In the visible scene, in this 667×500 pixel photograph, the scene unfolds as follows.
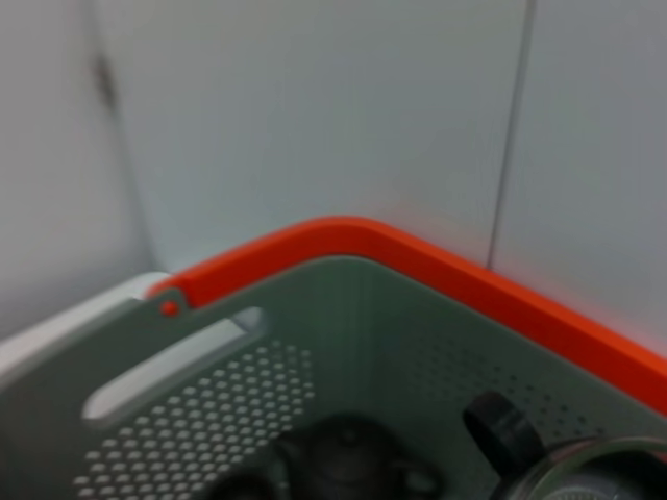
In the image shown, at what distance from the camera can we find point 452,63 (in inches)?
12.18

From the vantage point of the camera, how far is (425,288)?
1.221ft

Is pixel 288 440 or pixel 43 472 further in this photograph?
pixel 288 440

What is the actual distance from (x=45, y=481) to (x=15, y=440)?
0.122 feet

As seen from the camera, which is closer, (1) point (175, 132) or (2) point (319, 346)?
(2) point (319, 346)

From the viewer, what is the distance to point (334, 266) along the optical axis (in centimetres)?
40.0

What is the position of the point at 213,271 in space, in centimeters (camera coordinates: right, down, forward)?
(-7.2, 1.0, 35.7)

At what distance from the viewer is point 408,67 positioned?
33.3cm

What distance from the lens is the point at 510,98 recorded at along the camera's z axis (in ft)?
0.97

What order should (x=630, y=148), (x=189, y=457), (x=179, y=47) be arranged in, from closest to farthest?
(x=630, y=148) < (x=189, y=457) < (x=179, y=47)

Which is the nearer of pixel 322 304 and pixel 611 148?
pixel 611 148

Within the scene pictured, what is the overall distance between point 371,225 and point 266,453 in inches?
7.47

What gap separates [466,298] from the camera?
35.2 centimetres

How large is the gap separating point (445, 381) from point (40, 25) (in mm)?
436

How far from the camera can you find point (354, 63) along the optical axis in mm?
362

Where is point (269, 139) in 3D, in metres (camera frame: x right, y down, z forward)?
(-0.051, -0.082, 0.456)

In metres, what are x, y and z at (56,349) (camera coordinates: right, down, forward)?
(-0.136, 0.047, 0.306)

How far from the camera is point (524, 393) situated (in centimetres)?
35.1

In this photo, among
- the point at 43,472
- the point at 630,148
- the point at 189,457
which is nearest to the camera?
the point at 630,148

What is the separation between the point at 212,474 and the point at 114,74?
363mm

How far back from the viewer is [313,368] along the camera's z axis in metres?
0.44

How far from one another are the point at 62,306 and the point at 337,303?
1.281 feet

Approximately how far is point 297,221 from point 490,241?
17.3 centimetres
